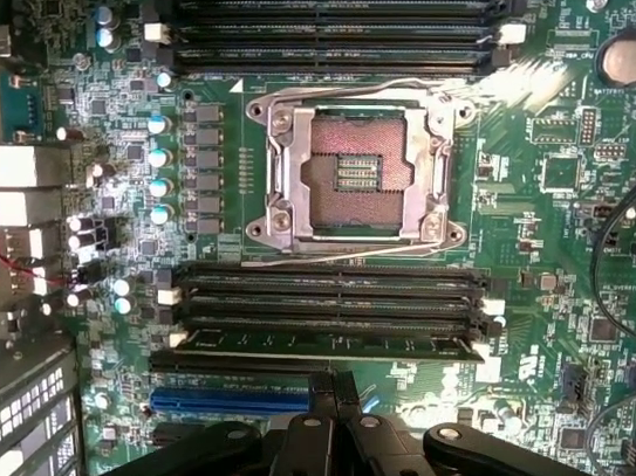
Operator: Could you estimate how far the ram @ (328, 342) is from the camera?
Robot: I'd estimate 21.5 centimetres.
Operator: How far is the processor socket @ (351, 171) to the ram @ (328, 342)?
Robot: The distance is about 8.0 centimetres.
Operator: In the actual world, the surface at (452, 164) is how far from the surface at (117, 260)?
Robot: approx 16.7 centimetres
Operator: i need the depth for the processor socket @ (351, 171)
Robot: Somewhere near 21.3 centimetres.
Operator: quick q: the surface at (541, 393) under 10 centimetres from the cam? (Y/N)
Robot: N.
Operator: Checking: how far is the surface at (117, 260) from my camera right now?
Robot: About 22.5 centimetres from the camera.
